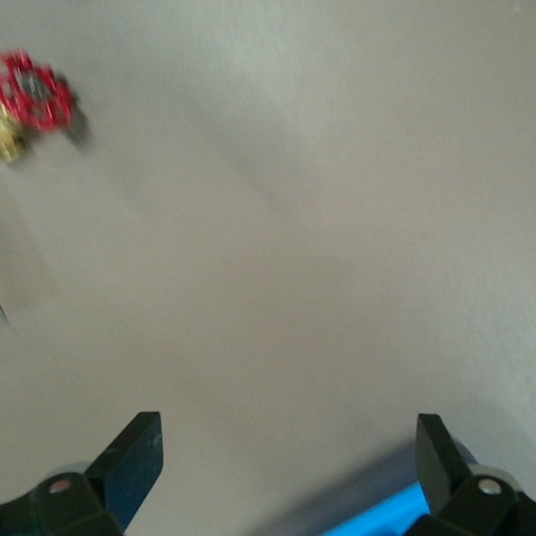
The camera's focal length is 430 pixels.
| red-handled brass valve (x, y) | (18, 101) |
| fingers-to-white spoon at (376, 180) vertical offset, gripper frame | not in this picture |
